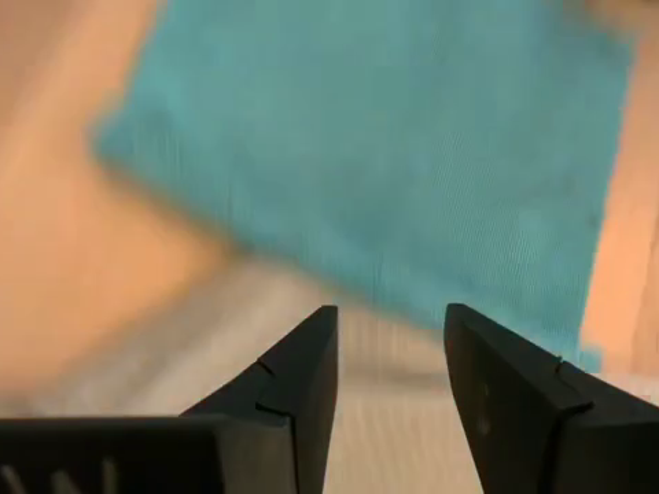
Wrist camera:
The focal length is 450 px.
| pixel <621, 345> depth | 289 mm |
| pixel <268, 369> distance from viewpoint | 71 mm |
| viewer distance to pixel <3, 324> | 193 mm |
| camera depth of pixel <107, 99> | 216 mm |
| measured depth of pixel <544, 288> | 276 mm |
| measured distance pixel <376, 373> to pixel <18, 61> | 228 mm |
| distance pixel <3, 324> to pixel <107, 99> | 111 mm |
